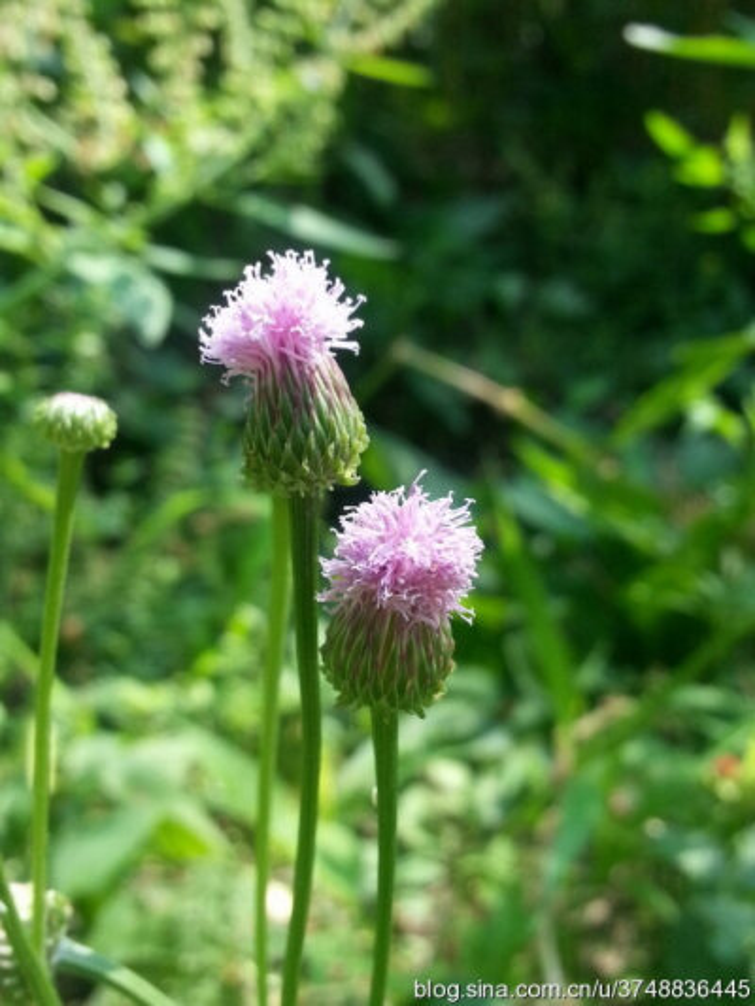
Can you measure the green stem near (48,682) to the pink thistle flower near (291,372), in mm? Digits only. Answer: 50
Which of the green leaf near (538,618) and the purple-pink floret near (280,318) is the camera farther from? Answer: green leaf
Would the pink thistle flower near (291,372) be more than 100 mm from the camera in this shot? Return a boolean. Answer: true
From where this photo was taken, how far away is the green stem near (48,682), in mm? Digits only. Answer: 254
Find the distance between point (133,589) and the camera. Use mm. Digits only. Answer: 617
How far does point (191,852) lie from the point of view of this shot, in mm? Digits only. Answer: 509
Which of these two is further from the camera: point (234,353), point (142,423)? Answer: point (142,423)
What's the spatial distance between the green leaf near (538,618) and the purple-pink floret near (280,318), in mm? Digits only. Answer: 344
